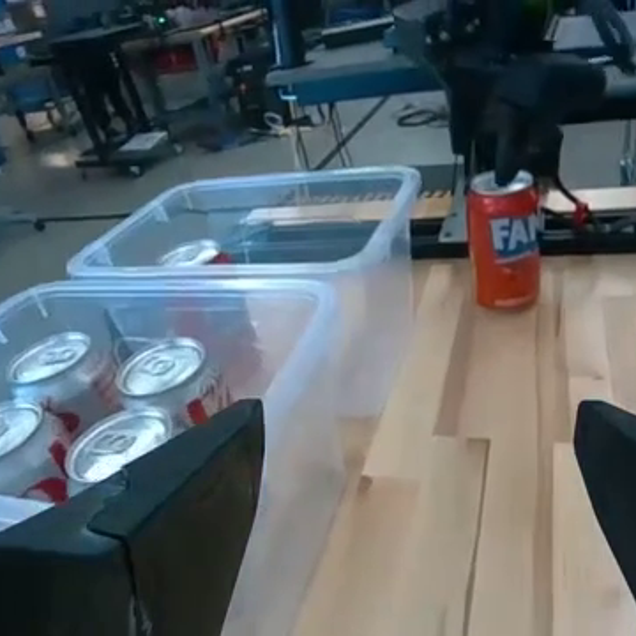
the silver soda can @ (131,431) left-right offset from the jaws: Left by 13.6 centimeters.
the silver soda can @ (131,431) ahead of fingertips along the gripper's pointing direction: 16.4 centimeters.
